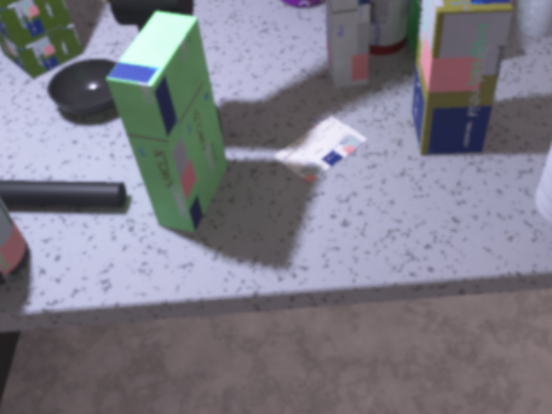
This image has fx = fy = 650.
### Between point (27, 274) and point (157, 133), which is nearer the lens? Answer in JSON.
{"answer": "point (157, 133)"}

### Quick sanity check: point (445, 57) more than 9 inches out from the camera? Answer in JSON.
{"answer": true}

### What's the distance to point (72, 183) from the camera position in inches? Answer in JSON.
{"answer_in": 25.4}

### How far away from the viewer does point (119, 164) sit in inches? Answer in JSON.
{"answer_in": 27.2}

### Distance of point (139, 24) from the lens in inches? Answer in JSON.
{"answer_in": 22.9}

